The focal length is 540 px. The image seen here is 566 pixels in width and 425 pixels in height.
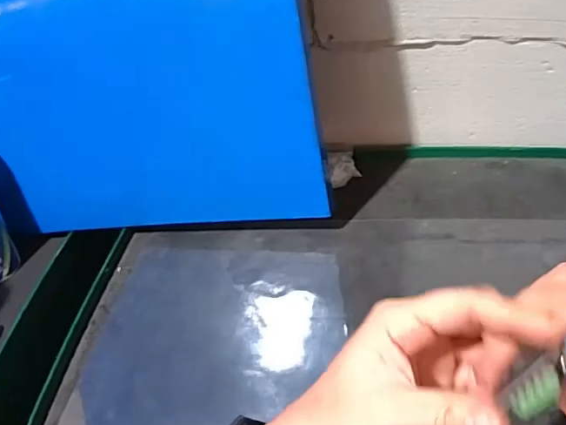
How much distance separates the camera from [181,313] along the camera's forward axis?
454 mm

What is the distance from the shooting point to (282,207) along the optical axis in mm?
500

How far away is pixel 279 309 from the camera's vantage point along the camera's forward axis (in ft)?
1.430

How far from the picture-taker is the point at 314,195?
486 mm

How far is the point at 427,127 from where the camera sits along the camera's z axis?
0.573 meters

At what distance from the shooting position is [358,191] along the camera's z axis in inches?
21.71

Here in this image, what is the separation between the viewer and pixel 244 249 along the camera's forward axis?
1.675 feet
